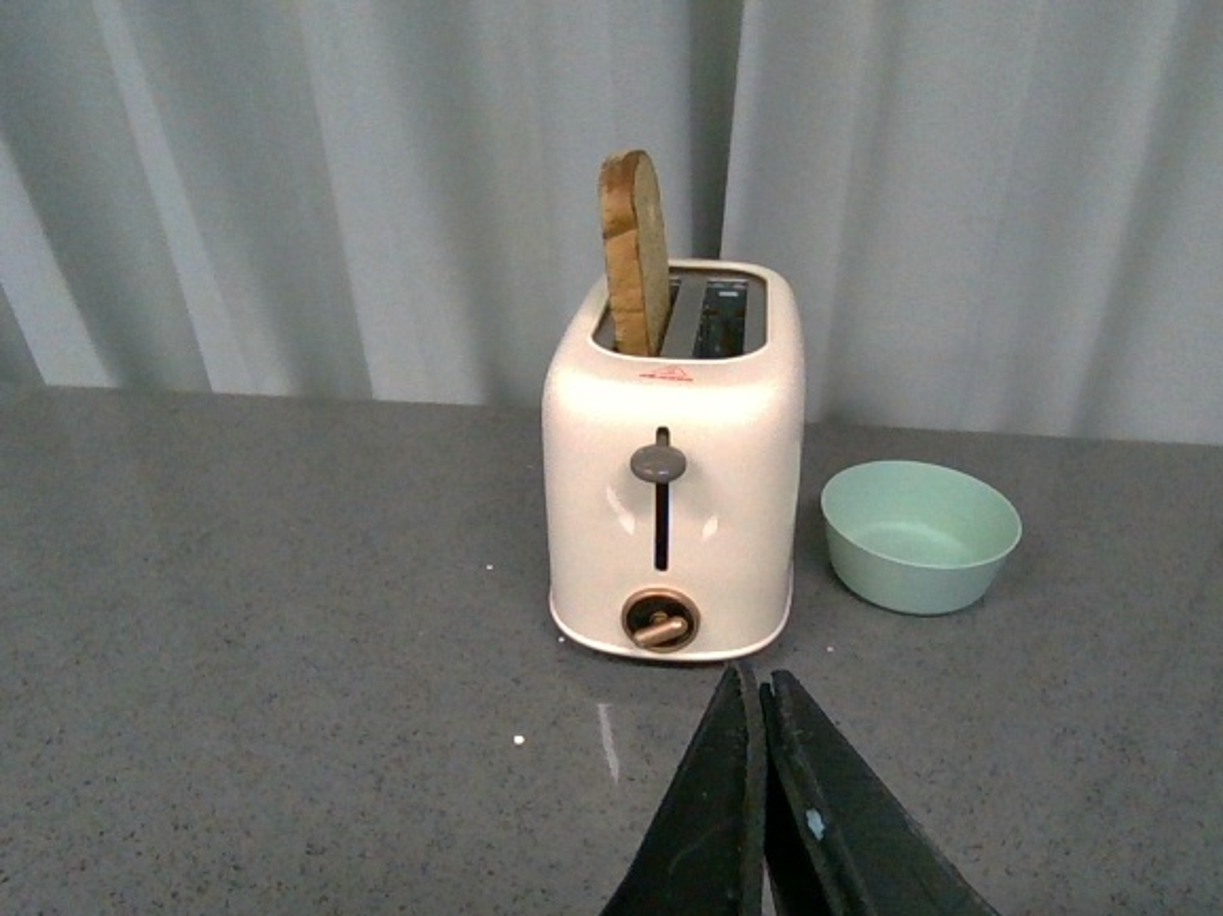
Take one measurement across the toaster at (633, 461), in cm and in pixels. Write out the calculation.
Physical size ≈ 11.9 cm
Edges: (544, 461), (798, 461)
Apparent size = 798 - 544 = 254 px
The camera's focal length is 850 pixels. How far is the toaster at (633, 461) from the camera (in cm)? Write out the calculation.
Depth = focal length × physical size / apparent size = 850 × 11.9 / 254 = 39.8 cm
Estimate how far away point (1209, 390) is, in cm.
67.2
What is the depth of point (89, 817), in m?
0.363
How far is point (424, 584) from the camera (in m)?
0.511
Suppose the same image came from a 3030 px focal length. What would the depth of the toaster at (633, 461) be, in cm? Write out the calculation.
Depth = focal length × physical size / apparent size = 3030 × 11.9 / 254 = 142.0 cm
